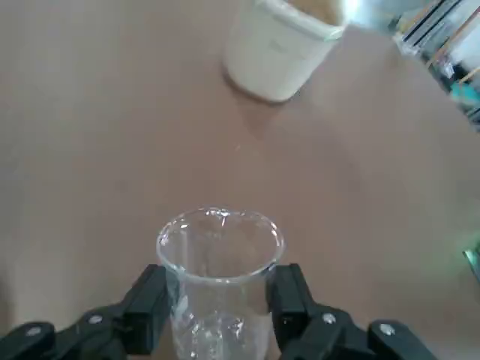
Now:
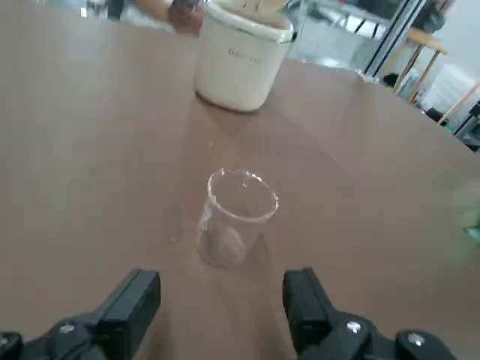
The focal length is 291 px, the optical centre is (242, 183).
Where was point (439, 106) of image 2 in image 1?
[469, 60]
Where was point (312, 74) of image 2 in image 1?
[347, 42]
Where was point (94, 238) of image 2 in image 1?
[126, 268]
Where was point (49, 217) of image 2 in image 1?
[82, 244]
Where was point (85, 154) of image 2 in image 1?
[109, 162]
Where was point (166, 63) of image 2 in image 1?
[190, 24]
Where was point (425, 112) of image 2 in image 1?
[453, 65]
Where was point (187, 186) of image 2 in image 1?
[212, 203]
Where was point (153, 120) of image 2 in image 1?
[177, 113]
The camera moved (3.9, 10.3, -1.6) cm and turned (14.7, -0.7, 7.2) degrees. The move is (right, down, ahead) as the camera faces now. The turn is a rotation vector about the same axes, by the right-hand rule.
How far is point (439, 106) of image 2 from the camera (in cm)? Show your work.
Match in image 1: (469, 60)
Lens distortion: small
Without the rotation = (469, 60) rotated by (-14.7, 0.7, -7.2) degrees = (445, 115)
Disparity in y = 115 - 106 = 9 px, too small to triangulate
Depth by eye ≈ 306.1 cm
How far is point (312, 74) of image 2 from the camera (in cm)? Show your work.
Match in image 1: (347, 42)
Lens distortion: small
Without the rotation = (347, 42) rotated by (-14.7, 0.7, -7.2) degrees = (329, 114)
Disparity in y = 114 - 74 = 40 px
Pixels from centre = 114 - 183 = -69 px
Depth = (focal length · move down - pixels from centre · move ahead) / disparity = (291 · 10.3 - (-69) · (-1.6)) / 40 = (2997.3 - 110.4) / 40 = 2886.9 / 40 = 72.2 cm
